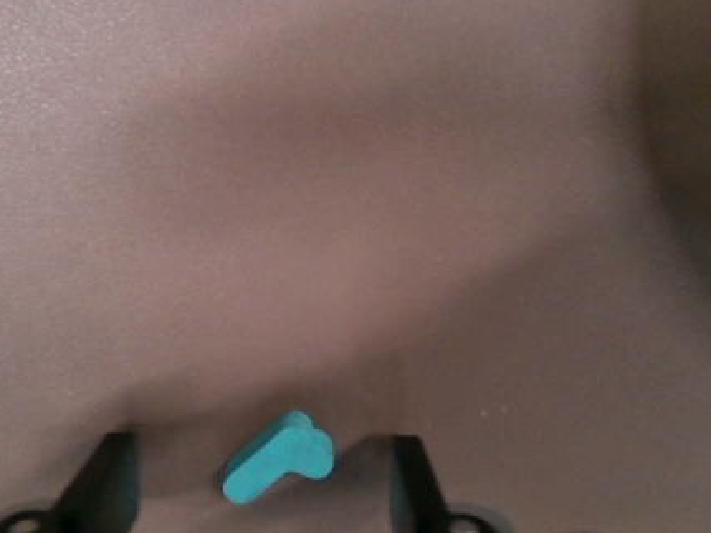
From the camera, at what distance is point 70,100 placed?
0.436ft

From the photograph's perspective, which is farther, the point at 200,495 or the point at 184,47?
the point at 200,495

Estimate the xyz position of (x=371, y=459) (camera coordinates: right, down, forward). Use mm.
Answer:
(4, 48, 164)

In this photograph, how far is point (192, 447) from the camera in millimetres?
158

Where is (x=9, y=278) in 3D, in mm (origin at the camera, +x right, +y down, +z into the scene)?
(-80, 3, 142)

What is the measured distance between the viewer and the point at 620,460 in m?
0.172

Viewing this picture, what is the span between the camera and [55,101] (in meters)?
0.133

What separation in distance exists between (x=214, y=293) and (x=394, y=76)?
64 mm

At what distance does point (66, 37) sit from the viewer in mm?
130

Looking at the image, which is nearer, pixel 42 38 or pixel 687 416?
pixel 42 38

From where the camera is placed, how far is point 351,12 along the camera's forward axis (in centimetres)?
13.5

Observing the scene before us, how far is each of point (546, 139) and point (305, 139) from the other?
0.055 metres

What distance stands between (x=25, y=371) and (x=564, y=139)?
0.449 feet

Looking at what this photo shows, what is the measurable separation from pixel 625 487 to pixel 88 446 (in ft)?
0.452

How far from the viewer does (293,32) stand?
0.442ft

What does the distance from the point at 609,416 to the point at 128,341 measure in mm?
121

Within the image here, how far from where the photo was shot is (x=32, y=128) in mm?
134

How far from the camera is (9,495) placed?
156mm

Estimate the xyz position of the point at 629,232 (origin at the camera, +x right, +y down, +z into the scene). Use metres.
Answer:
(0.064, -0.008, 0.155)

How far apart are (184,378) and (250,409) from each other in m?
0.018
